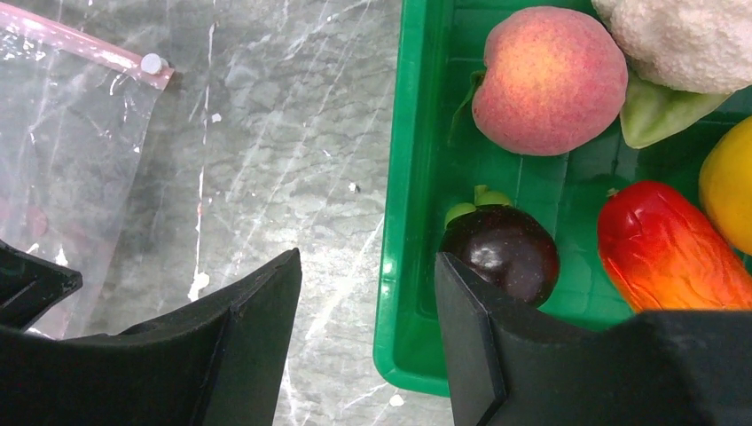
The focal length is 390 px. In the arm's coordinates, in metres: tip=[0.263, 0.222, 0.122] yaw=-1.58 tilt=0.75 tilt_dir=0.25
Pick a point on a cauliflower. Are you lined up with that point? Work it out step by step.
Cauliflower: at (682, 39)
Where the gripper would land if lowered straight down: (395, 233)
Offset right in the picture ≈ 0.121 m
Offset up in the picture ≈ 0.088 m
Picture right, in the arm's axes = (cos(yaw), sin(yaw)) = (cos(-1.58), sin(-1.58)) = (-0.009, -1.000)
Picture up, in the arm's axes = (-sin(yaw), cos(yaw)) = (1.000, -0.009)
Move = offset right * picture right + offset up * picture up = 0.121 * (-0.009, -1.000) + 0.088 * (1.000, -0.009) = (0.087, -0.122) m
Target = tip + move = (0.263, 0.222) + (0.087, -0.122) = (0.350, 0.100) m
Distance to move = sqrt(0.087^2 + (-0.122)^2) = 0.150 m
Lined up (within 0.02 m)? 0.150 >= 0.02, so no
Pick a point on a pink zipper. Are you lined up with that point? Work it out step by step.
Pink zipper: at (22, 22)
Where the gripper would land if lowered straight down: (395, 233)
Offset right in the picture ≈ -0.303 m
Offset up in the picture ≈ 0.140 m
Picture right, in the arm's axes = (cos(yaw), sin(yaw)) = (cos(-1.58), sin(-1.58)) = (-0.009, -1.000)
Picture up, in the arm's axes = (-sin(yaw), cos(yaw)) = (1.000, -0.009)
Move = offset right * picture right + offset up * picture up = -0.303 * (-0.009, -1.000) + 0.140 * (1.000, -0.009) = (0.143, 0.302) m
Target = tip + move = (0.263, 0.222) + (0.143, 0.302) = (0.406, 0.524) m
Distance to move = sqrt(0.143^2 + 0.302^2) = 0.334 m
Lined up (within 0.02 m)? 0.334 >= 0.02, so no
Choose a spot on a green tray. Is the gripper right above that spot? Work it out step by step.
Green tray: at (557, 186)
Where the gripper would land if lowered straight down: (395, 233)
Offset right in the picture ≈ 0.087 m
Offset up in the picture ≈ 0.021 m
Picture right, in the arm's axes = (cos(yaw), sin(yaw)) = (cos(-1.58), sin(-1.58)) = (-0.009, -1.000)
Picture up, in the arm's axes = (-sin(yaw), cos(yaw)) = (1.000, -0.009)
Move = offset right * picture right + offset up * picture up = 0.087 * (-0.009, -1.000) + 0.021 * (1.000, -0.009) = (0.020, -0.087) m
Target = tip + move = (0.263, 0.222) + (0.020, -0.087) = (0.283, 0.135) m
Distance to move = sqrt(0.020^2 + (-0.087)^2) = 0.089 m
Lined up (within 0.02 m)? 0.089 >= 0.02, so no
